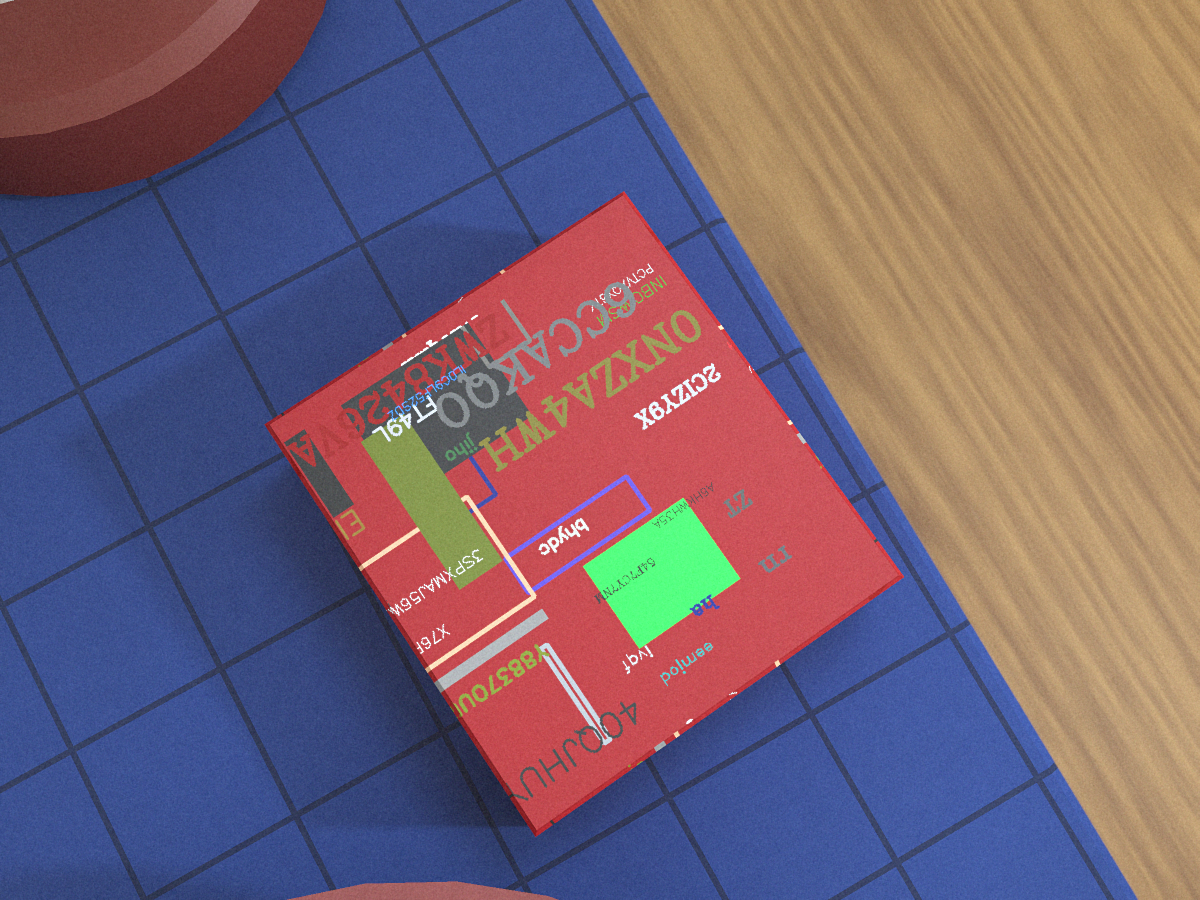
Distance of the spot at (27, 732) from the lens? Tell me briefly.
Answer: It's about 10.2 in away.
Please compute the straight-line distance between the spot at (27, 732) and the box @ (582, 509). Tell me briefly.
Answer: About 4.3 in.
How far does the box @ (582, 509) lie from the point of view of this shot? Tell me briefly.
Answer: I'd say 9.4 in.
